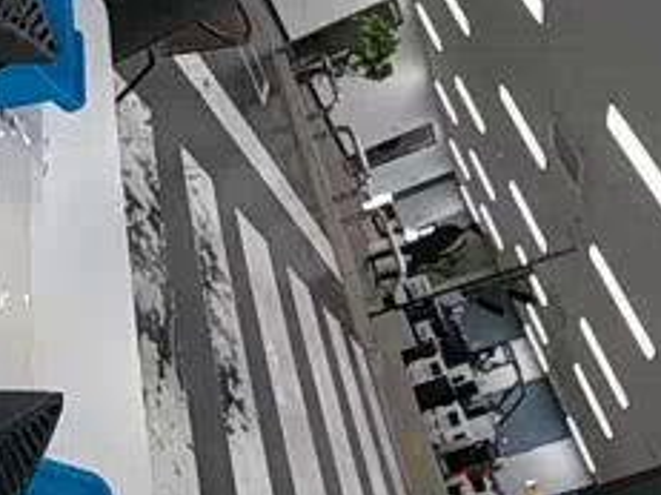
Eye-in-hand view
### How far does the camera sit from pixel (87,462), in feet?
1.6 ft.

### Any idea how far pixel (87,462) is from pixel (496,384), in feet?
34.3 ft.

### What's the distance from my viewpoint to pixel (233,227), in feet?
12.6 ft.

### how far away is pixel (402,399) from the camera in this shot
I need it in feet.
24.9 ft.

### From the camera's point of view, is pixel (98,333) or pixel (496,384) farther away?
Pixel (496,384).

### What distance is pixel (158,356) from the camera at, in feet?
7.6 ft.

